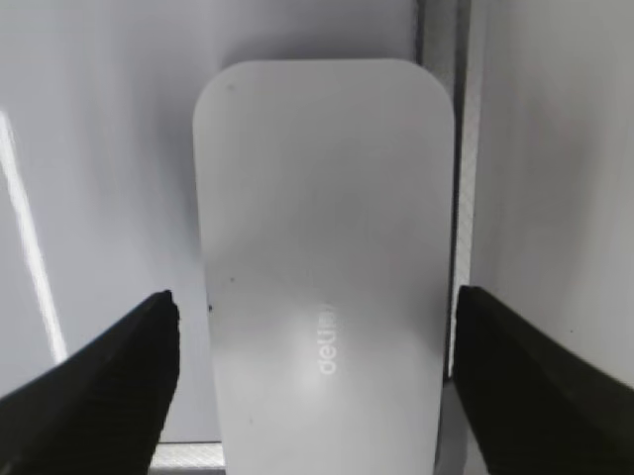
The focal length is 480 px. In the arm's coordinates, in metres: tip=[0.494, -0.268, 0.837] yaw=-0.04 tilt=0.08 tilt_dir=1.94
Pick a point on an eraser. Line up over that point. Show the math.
Eraser: at (326, 257)
Spot straight below the gripper: (314, 312)
Error right in the image ≈ 0.003 m
Error up in the image ≈ 0.015 m
Image right, in the arm's axes = (cos(yaw), sin(yaw)) = (cos(-0.04), sin(-0.04)) = (0.999, -0.040)
Image up, in the arm's axes = (-sin(yaw), cos(yaw)) = (0.040, 0.999)
Move = error right * image right + error up * image up = 0.003 * (0.999, -0.040) + 0.015 * (0.040, 0.999) = (0.004, 0.015) m
New position = tip + move = (0.494, -0.268) + (0.004, 0.015) = (0.498, -0.253) m
Distance to move = sqrt(0.004^2 + 0.015^2) = 0.016 m
Already lined up (within 0.02 m)? 0.016 < 0.02, so yes
